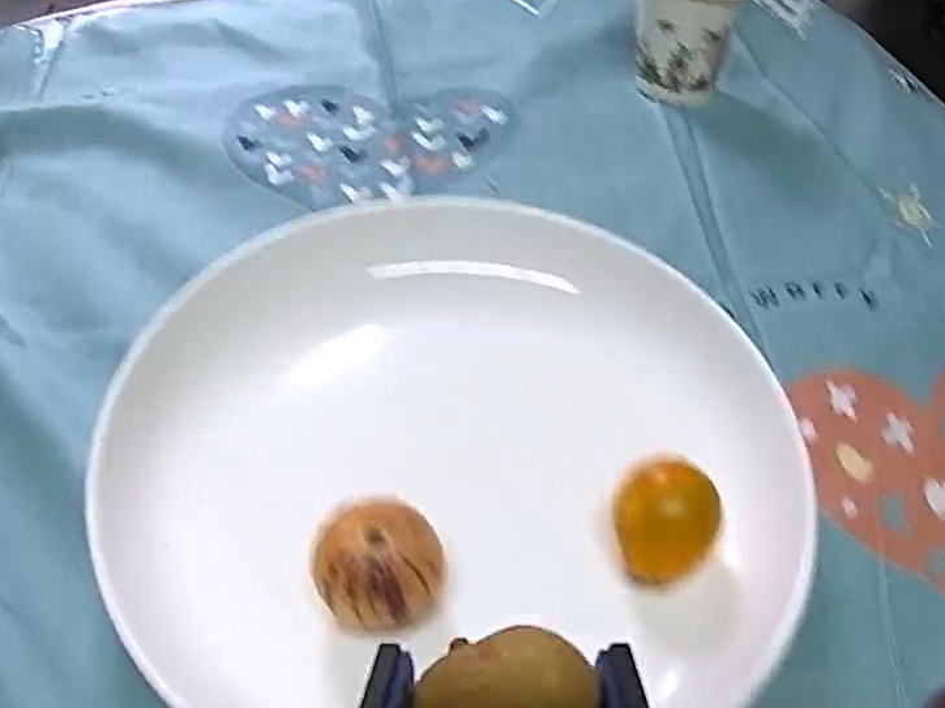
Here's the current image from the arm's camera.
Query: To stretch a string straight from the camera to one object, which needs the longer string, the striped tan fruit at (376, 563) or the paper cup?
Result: the paper cup
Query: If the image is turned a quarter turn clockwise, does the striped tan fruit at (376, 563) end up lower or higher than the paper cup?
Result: higher
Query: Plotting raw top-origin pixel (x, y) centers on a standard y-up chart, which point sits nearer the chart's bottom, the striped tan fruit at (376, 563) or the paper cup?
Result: the paper cup
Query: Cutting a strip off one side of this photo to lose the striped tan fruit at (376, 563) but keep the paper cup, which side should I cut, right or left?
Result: left
